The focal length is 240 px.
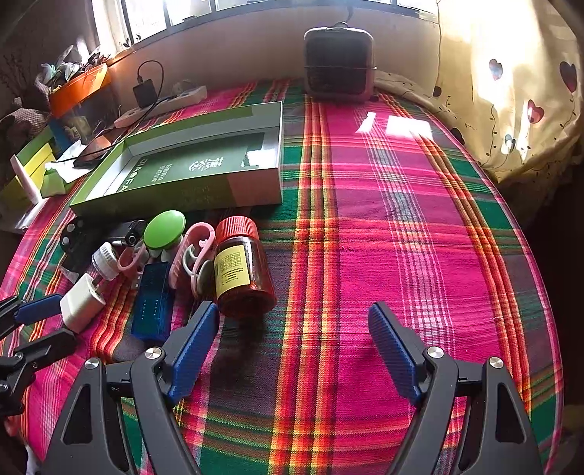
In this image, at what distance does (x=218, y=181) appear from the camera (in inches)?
6.64

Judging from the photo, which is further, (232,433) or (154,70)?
(154,70)

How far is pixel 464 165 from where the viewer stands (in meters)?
0.219

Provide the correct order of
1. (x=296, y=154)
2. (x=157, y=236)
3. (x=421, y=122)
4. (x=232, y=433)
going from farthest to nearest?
(x=421, y=122), (x=296, y=154), (x=157, y=236), (x=232, y=433)

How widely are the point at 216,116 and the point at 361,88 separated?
0.229 metres

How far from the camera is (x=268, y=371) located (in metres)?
0.110

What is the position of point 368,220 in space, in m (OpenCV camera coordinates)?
(0.058, -0.013, 0.172)

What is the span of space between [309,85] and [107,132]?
0.459 meters

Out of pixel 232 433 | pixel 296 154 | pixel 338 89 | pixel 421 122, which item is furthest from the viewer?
pixel 338 89

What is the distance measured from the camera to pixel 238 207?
0.626 ft

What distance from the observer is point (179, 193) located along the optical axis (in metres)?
0.175

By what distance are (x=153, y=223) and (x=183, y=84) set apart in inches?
19.99

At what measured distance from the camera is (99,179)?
8.79 inches

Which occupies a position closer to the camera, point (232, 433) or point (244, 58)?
point (232, 433)

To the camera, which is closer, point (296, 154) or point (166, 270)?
point (166, 270)

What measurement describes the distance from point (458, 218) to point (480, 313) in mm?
87

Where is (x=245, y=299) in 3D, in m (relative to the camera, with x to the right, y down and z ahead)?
(-0.024, 0.032, 0.118)

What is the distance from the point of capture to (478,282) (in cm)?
12.8

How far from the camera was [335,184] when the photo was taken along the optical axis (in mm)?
200

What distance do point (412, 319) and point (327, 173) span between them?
147 millimetres

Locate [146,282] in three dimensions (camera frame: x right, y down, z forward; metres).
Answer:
(-0.099, 0.030, 0.136)

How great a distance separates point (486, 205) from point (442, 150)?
0.102 m

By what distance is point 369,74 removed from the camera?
290 millimetres
